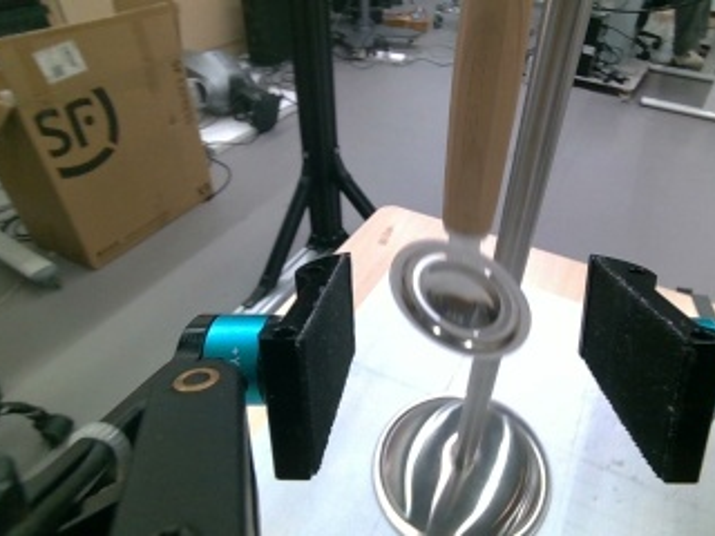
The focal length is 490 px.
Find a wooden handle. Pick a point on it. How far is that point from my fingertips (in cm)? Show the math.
Where the fingertips would meet: at (464, 300), depth ≈ 11.4 cm
Wooden handle: at (492, 36), depth ≈ 15.2 cm
Forward = object depth - fingertip depth = 15.2 - 11.4 = 3.8 cm
Right of the fingertips ≈ 1.2 cm
Down from the fingertips ≈ -8.0 cm
Total distance = √(forward² + right² + down²) = √(3.8² + 1.2² + (-8.0)²) = 8.9 cm
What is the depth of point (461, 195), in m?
0.18
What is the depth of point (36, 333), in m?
1.27
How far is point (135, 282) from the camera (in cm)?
144.3
